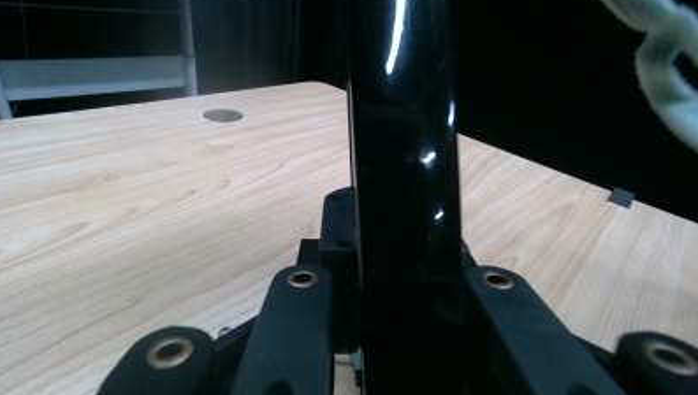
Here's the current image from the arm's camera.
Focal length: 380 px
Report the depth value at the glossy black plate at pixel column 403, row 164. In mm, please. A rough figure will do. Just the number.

68

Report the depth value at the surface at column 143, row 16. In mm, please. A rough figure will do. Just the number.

1596

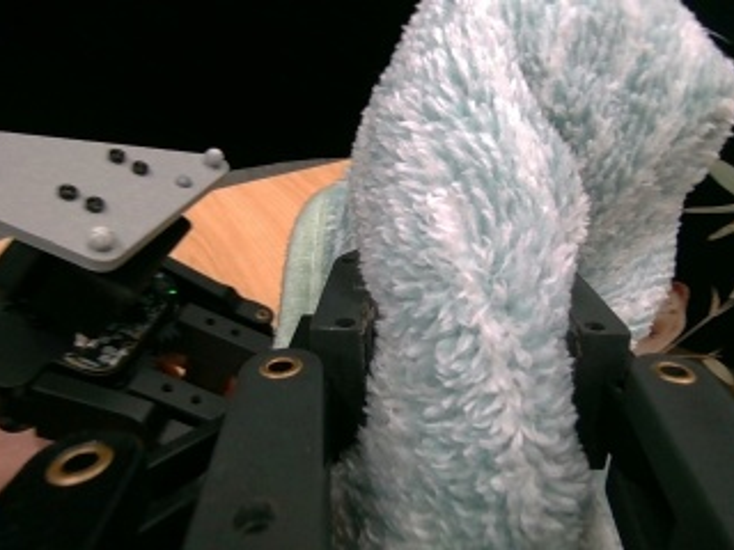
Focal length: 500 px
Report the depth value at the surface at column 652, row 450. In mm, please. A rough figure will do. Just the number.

58

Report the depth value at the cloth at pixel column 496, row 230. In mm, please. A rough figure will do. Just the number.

76

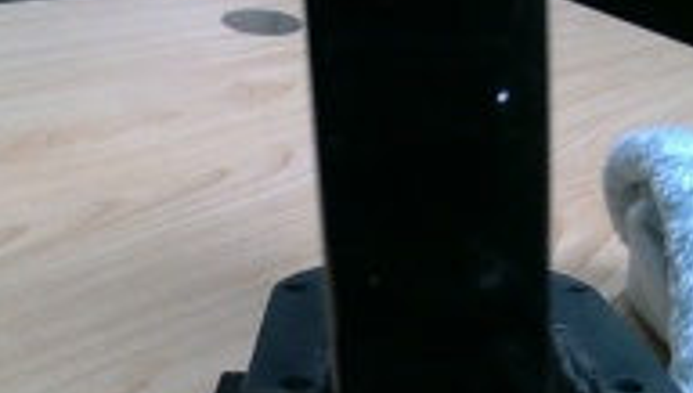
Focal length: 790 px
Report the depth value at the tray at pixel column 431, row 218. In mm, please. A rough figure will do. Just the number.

59

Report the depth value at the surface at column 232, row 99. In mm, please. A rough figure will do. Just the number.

391

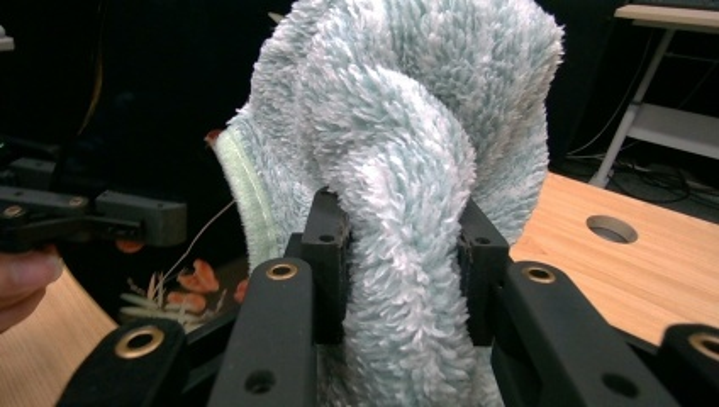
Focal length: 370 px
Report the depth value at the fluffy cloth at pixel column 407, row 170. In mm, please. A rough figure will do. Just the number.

82

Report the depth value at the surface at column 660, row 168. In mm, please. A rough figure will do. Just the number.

1731

